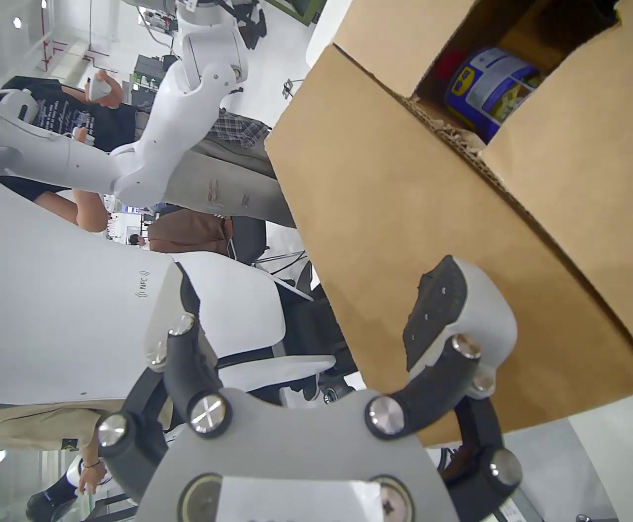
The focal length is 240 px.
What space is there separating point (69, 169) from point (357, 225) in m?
0.565

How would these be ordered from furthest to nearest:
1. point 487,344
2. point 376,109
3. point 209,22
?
point 209,22
point 376,109
point 487,344

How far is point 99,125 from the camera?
0.596 metres

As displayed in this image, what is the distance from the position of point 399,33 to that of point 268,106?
209.8 cm

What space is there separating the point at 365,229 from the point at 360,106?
0.333 ft

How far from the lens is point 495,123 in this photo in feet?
0.609

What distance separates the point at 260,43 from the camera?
7.175 feet

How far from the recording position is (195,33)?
0.320 metres

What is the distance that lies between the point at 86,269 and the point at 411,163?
35.9cm

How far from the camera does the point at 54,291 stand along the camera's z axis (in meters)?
0.240

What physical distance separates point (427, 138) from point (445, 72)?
0.505 feet

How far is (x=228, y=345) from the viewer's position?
359mm

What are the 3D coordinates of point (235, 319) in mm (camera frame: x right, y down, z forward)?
(-112, 103, 365)

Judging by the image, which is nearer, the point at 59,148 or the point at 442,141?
the point at 442,141

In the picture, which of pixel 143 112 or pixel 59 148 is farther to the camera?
pixel 143 112

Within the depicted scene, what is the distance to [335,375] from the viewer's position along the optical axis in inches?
29.34

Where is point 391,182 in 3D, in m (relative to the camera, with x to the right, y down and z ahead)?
(0.061, -0.051, 0.170)

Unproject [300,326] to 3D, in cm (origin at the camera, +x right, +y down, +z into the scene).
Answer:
(-2.0, 21.4, 67.7)

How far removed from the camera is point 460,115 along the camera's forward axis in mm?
213

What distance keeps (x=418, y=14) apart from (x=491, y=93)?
0.297 ft

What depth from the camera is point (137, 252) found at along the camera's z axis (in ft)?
1.085

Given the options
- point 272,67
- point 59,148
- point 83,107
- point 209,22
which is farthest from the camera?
point 272,67

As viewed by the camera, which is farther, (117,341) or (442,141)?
(117,341)
